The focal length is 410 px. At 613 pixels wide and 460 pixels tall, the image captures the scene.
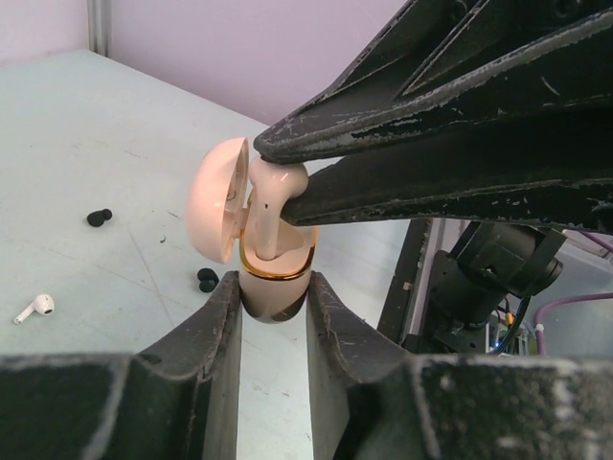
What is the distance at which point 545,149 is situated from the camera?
9.3 cm

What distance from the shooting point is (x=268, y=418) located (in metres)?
0.331

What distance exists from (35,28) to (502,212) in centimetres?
85.6

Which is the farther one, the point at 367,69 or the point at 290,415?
the point at 290,415

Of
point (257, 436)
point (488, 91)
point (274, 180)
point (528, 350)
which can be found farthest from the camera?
point (528, 350)

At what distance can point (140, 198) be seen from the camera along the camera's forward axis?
0.491 metres

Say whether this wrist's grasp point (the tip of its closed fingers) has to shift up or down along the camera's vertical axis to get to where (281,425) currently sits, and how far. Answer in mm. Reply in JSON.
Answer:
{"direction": "down", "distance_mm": 139}

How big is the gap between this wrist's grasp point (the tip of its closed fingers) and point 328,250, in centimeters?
36.9

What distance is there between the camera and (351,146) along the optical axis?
3.82 inches

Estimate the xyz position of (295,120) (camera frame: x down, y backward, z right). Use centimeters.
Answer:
(-2.9, -10.9, -0.3)

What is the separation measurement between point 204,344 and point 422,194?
61mm

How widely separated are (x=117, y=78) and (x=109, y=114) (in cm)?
14.6

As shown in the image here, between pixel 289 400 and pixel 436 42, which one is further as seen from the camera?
pixel 289 400

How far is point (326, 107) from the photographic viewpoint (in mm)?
109

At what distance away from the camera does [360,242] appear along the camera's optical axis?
0.548 m

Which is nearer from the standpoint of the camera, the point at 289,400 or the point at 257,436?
the point at 257,436

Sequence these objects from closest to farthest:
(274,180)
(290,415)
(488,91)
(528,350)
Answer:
(488,91) < (274,180) < (290,415) < (528,350)

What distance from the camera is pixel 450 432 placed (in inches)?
1.30

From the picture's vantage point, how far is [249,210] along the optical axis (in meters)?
0.122

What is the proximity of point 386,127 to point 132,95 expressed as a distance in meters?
0.709

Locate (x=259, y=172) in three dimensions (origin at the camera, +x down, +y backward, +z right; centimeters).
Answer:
(-1.5, -10.8, -1.3)

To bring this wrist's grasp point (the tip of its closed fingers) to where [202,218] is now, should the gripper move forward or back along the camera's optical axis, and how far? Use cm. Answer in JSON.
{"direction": "back", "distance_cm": 4.1}

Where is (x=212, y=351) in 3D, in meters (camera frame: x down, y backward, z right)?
(0.024, -0.079, -0.019)

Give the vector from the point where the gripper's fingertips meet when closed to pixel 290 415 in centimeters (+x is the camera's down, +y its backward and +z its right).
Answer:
(13.5, -19.0, -0.3)

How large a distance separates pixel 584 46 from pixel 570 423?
72mm

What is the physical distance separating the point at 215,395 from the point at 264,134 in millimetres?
66

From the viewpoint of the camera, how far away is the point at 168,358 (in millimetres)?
73
